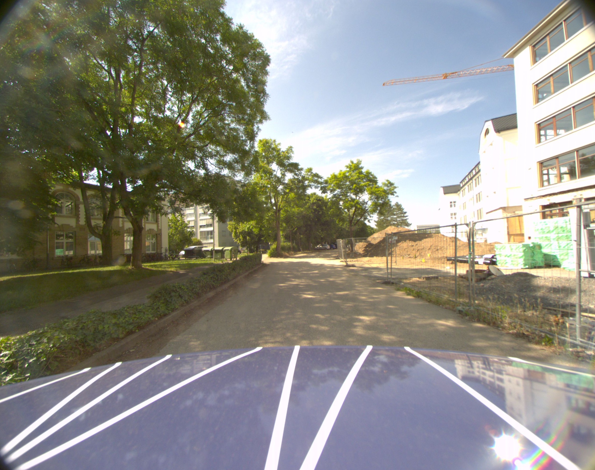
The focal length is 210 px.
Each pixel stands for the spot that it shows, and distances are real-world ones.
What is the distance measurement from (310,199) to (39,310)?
116ft

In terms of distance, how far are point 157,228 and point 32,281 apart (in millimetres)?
16922

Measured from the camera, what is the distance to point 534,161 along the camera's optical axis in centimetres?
2081

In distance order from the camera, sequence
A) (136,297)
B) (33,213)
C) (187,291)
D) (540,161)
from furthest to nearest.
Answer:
(540,161) → (33,213) → (136,297) → (187,291)

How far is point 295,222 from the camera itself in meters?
25.9

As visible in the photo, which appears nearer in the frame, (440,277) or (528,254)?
(440,277)

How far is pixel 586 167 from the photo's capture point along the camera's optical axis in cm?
2155

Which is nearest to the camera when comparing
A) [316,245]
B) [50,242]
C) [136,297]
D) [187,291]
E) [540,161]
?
[187,291]

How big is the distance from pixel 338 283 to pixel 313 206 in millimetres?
28329

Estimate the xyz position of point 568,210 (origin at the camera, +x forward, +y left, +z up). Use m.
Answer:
(18.59, -23.51, 2.09)

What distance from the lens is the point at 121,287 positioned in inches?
335

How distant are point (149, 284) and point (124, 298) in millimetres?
2682

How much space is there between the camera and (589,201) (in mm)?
17284

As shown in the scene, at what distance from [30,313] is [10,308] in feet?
3.21

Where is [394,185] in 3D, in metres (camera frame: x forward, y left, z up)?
(25.03, -11.28, 5.73)

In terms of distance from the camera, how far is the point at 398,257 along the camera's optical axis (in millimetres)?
20639

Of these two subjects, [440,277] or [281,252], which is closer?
[440,277]

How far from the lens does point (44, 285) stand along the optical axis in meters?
8.84

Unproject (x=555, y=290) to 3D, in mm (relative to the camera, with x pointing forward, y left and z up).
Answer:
(5361, -6504, -1405)

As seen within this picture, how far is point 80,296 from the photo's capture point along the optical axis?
275 inches

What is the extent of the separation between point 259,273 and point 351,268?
6.42 meters

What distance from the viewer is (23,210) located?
9.12 m

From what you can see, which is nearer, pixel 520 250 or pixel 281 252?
pixel 520 250
